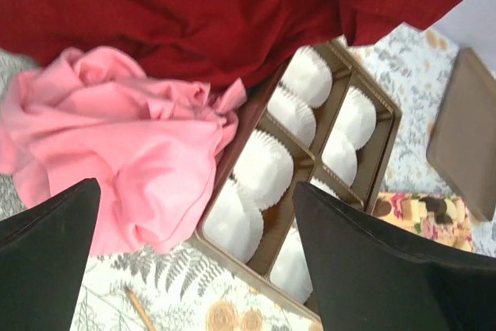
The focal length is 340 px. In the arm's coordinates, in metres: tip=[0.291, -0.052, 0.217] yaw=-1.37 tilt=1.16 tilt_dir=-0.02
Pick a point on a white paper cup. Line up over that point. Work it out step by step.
White paper cup: at (307, 75)
Where the gripper would land: (111, 204)
Error right in the picture ≈ 0.256 m
Error up in the picture ≈ 0.181 m
Picture right, in the arm's axes = (cos(yaw), sin(yaw)) = (cos(-1.37), sin(-1.37)) = (0.199, -0.980)
Picture up, in the arm's axes = (-sin(yaw), cos(yaw)) = (0.980, 0.199)
Move = error right * picture right + error up * picture up = 0.256 * (0.199, -0.980) + 0.181 * (0.980, 0.199) = (0.228, -0.215) m
New position = tip + move = (0.291, -0.052) + (0.228, -0.215) = (0.519, -0.267) m
Length of the move = sqrt(0.228^2 + (-0.215)^2) = 0.313 m
Lined up before moving (within 0.02 m)? 0.313 >= 0.02, so no
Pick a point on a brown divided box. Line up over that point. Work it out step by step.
Brown divided box: at (349, 74)
Where the gripper would land: (111, 204)
Error right in the picture ≈ 0.318 m
Error up in the picture ≈ 0.189 m
Picture right, in the arm's axes = (cos(yaw), sin(yaw)) = (cos(-1.37), sin(-1.37)) = (0.199, -0.980)
Picture up, in the arm's axes = (-sin(yaw), cos(yaw)) = (0.980, 0.199)
Move = error right * picture right + error up * picture up = 0.318 * (0.199, -0.980) + 0.189 * (0.980, 0.199) = (0.249, -0.274) m
New position = tip + move = (0.291, -0.052) + (0.249, -0.274) = (0.540, -0.326) m
Length of the move = sqrt(0.249^2 + (-0.274)^2) = 0.370 m
Lined up before moving (within 0.02 m)? 0.370 >= 0.02, so no
